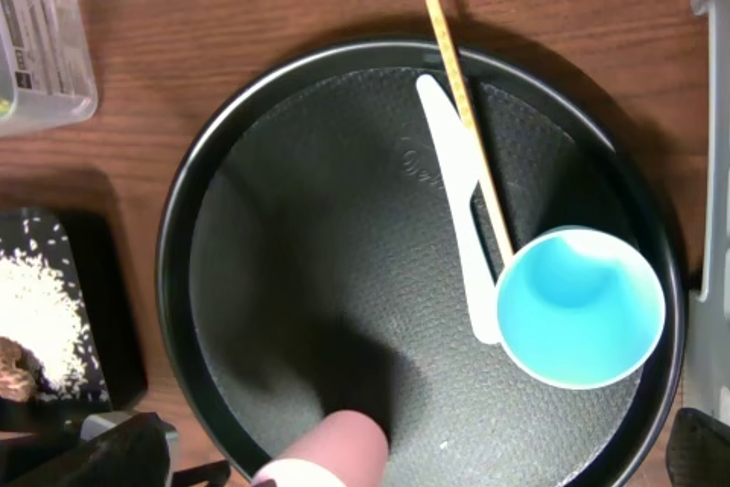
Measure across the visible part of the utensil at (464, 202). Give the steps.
True span ≈ 16.7 cm
Endpoints: (437, 83), (497, 342)
Span in pixels = √((497 - 437)² + (342 - 83)²) = 266 px
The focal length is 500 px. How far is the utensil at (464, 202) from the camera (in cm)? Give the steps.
Depth = focal length · true span / span in pixels = 500 · 16.7 / 266 = 31.4 cm
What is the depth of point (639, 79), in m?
0.276
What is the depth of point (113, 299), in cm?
38.8
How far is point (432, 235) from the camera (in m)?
0.324
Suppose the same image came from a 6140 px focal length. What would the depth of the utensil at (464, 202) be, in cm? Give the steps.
Depth = focal length · true span / span in pixels = 6140 · 16.7 / 266 = 385.5 cm
